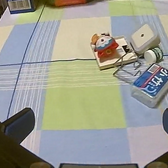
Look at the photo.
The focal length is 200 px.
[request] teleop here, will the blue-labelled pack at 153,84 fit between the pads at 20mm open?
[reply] no
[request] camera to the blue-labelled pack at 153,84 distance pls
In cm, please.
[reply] 35cm
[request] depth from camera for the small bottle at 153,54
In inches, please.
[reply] 16in
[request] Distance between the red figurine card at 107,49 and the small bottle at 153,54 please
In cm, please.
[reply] 10cm
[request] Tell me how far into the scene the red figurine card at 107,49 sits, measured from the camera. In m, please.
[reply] 0.42m
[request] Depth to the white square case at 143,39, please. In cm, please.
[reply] 44cm
